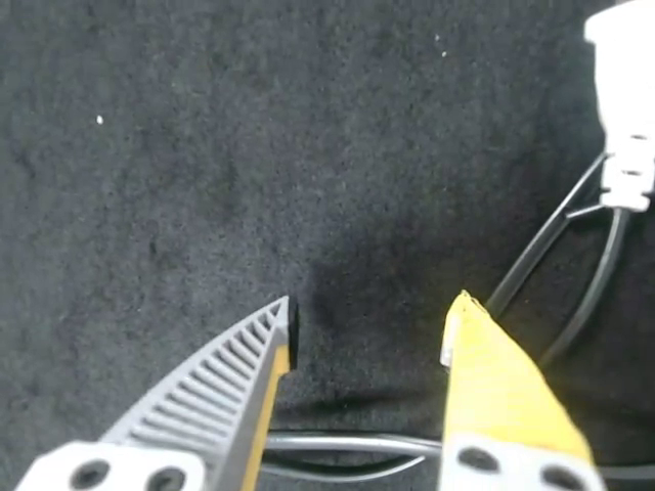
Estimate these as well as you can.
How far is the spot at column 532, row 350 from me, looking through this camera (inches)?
Approximately 4.8 in.
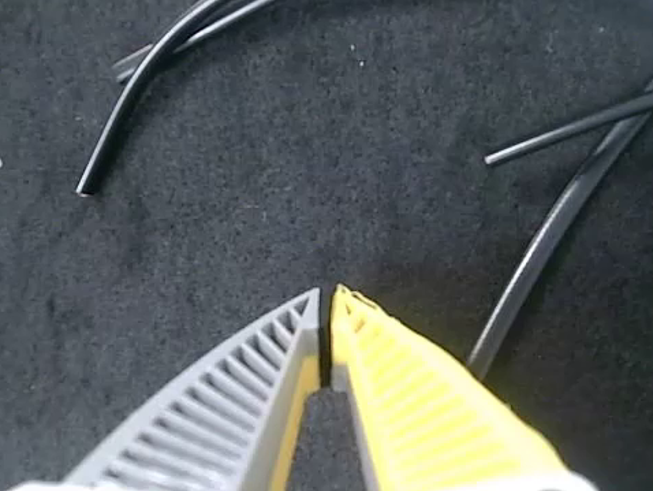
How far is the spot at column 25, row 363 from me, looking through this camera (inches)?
Approximately 6.3 in.
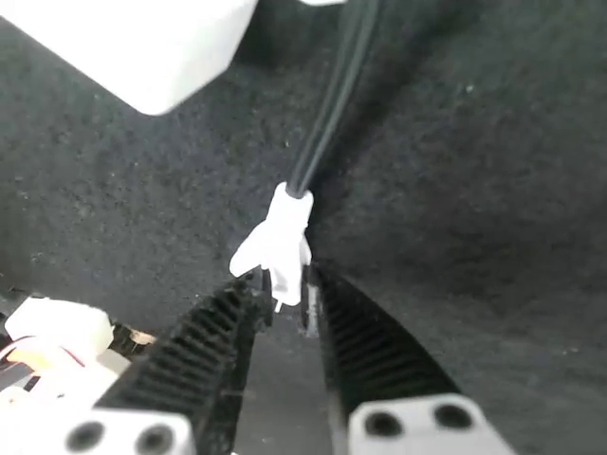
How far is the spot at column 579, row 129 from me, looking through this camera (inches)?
Approximately 3.4 in.
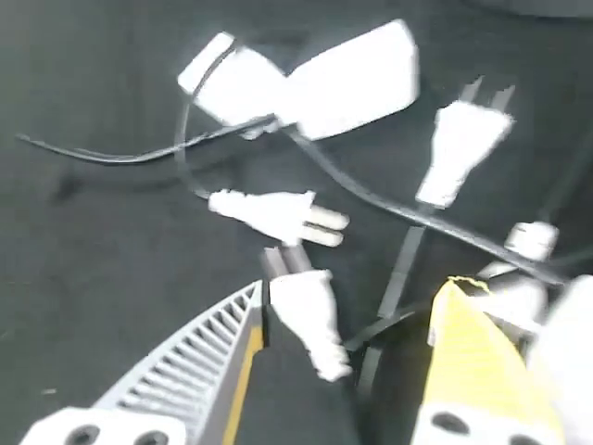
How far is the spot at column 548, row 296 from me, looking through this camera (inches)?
Approximately 5.5 in.
